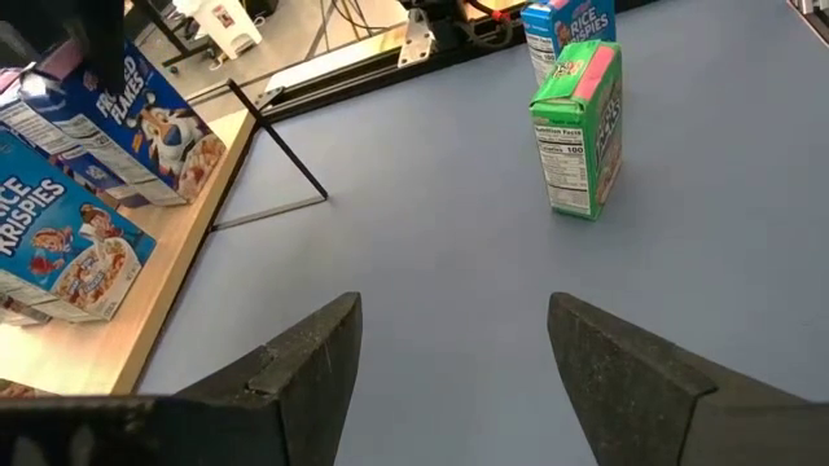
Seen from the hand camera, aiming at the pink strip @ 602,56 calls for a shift up.
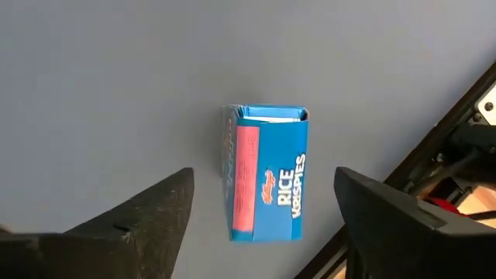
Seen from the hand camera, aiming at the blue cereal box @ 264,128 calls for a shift up.
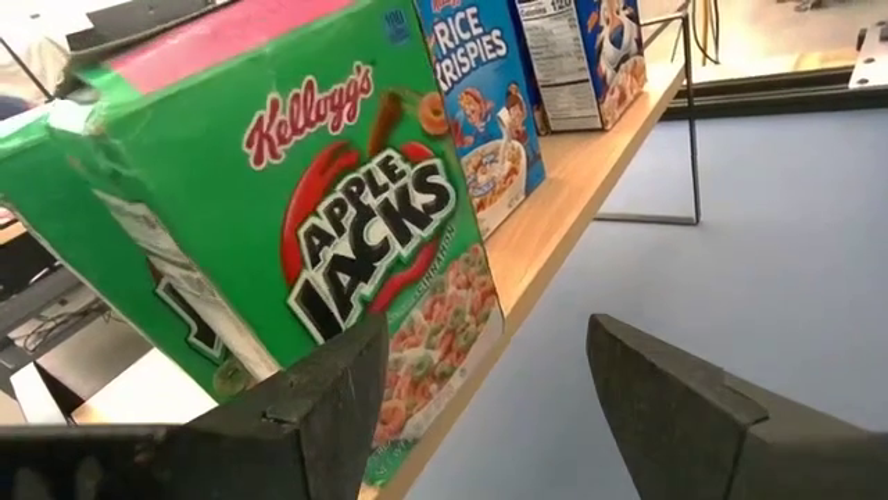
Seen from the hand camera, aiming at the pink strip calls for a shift up.
